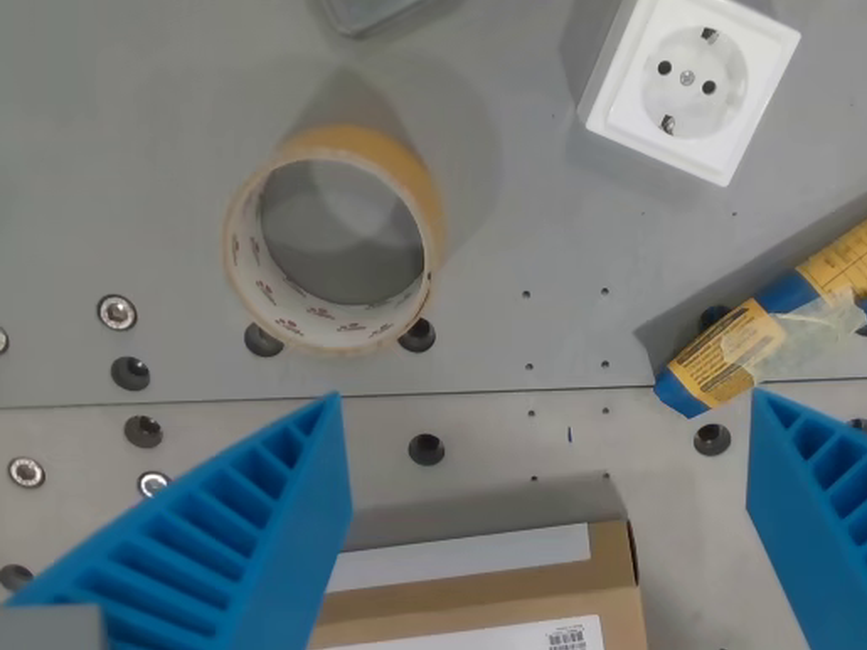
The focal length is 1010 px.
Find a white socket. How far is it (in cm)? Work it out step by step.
Position in the image: (691, 68)
Edge pixels: (606, 42), (762, 110)
Size in pixels = sqrt((762 - 606)^2 + (110 - 42)^2) = 170 px
Actual size ≈ 6.5 cm
Distance = focal length * actual size / size in pixels = 1010 * 6.5 / 170 = 38.6 cm
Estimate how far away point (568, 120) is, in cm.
43.3
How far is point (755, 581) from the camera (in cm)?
53.6
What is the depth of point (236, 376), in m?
0.483
